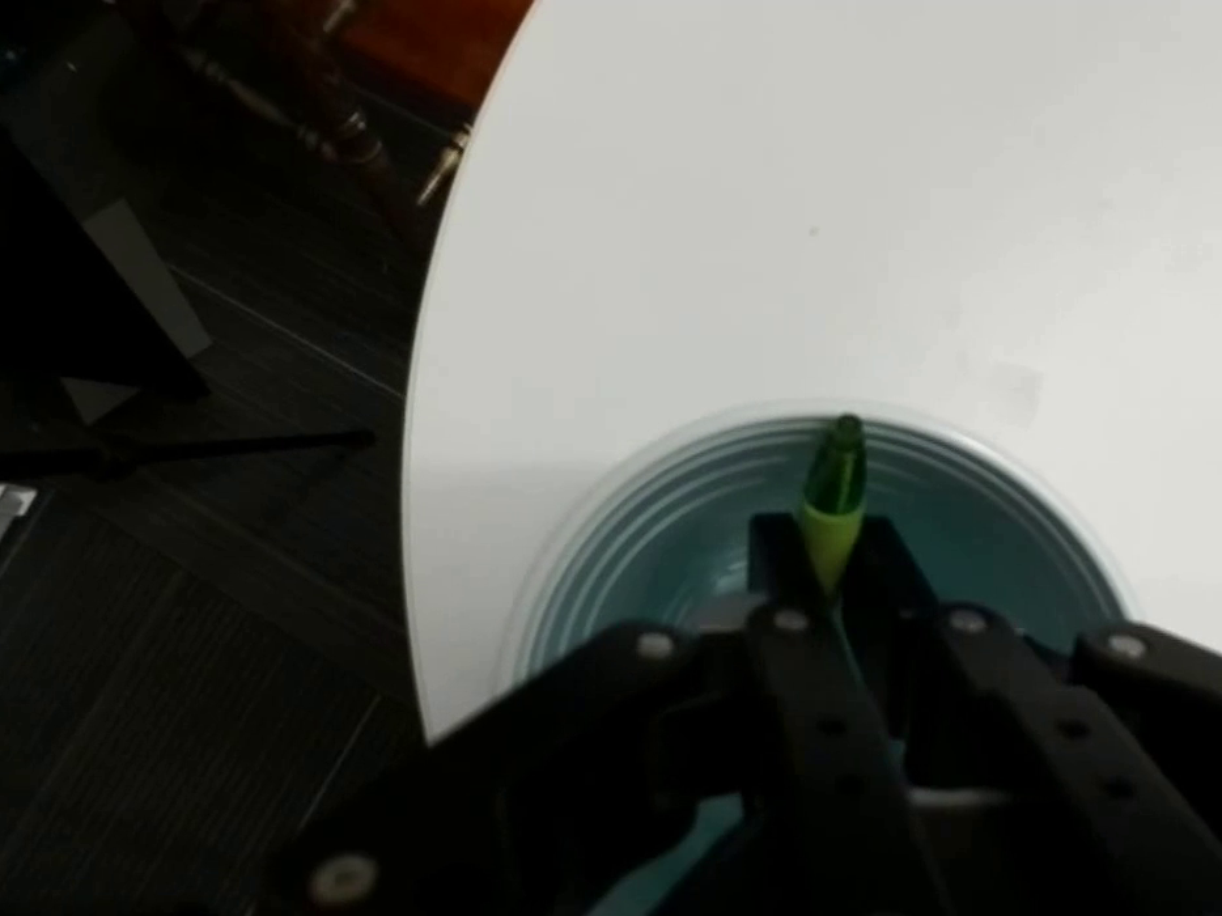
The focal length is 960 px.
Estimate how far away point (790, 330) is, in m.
0.267
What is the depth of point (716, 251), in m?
0.273
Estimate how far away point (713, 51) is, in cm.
28.2
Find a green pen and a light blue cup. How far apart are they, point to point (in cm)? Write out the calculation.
Green pen: at (831, 499), depth: about 15.6 cm
Light blue cup: at (959, 501), depth: about 17.6 cm
Offset in the image plane: about 2.7 cm
Depth offset = 17.6 - 15.6 = 2.0 cm
Straight-line distance = sqrt(offset in the image plane^2 + depth offset^2) = sqrt(2.7^2 + 2.0^2) = 3.4 cm
